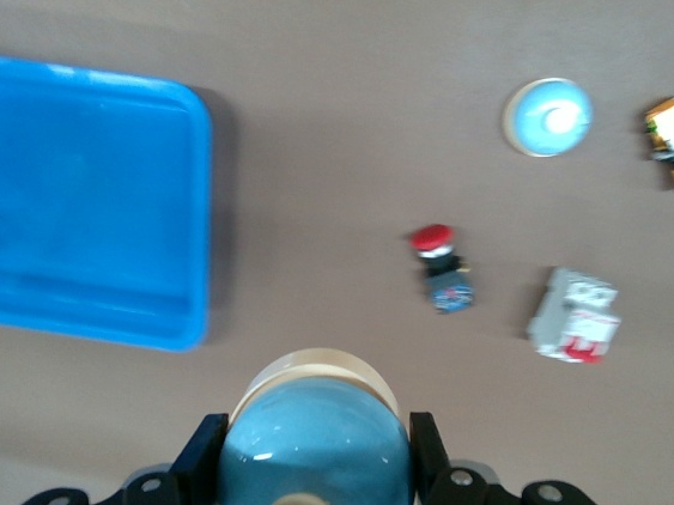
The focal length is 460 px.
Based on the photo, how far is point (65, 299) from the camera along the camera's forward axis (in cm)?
50.2

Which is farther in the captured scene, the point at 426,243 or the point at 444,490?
the point at 426,243

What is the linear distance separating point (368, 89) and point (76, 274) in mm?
357

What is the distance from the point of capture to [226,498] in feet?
0.413

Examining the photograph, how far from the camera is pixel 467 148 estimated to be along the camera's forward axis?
0.411 metres

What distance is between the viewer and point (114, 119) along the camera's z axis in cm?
43.4

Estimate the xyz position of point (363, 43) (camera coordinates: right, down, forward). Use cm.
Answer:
(2.2, -17.6, 39.3)

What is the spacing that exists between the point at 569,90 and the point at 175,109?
1.099ft

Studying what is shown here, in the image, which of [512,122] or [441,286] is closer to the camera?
[512,122]

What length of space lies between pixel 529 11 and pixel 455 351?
31.7cm

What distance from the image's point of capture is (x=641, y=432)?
485mm

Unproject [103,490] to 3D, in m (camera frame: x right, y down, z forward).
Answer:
(-0.304, 0.310, 0.599)

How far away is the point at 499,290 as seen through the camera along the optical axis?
450 millimetres

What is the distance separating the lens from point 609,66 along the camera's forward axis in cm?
37.7

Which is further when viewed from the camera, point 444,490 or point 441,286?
point 441,286

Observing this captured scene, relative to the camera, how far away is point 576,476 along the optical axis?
1.683ft

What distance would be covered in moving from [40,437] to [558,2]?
28.78 inches
